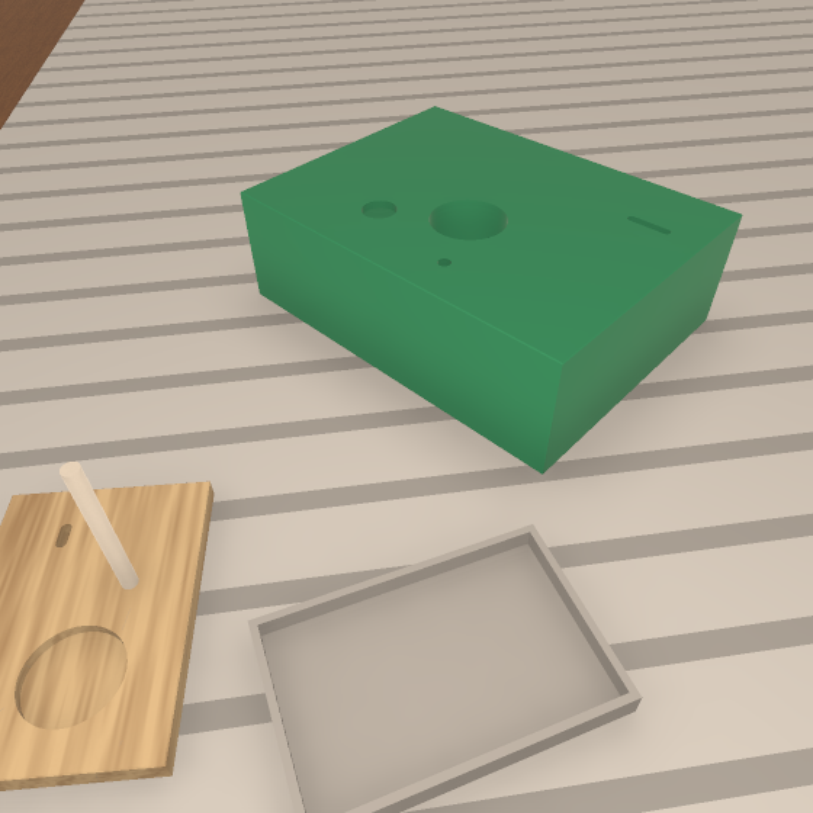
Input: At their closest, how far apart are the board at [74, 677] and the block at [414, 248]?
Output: ~0.106 meters
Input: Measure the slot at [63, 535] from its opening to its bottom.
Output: ~0.006 meters
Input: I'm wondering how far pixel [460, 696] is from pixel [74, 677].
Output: ~0.134 meters
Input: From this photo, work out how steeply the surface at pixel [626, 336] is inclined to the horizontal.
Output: ~90°
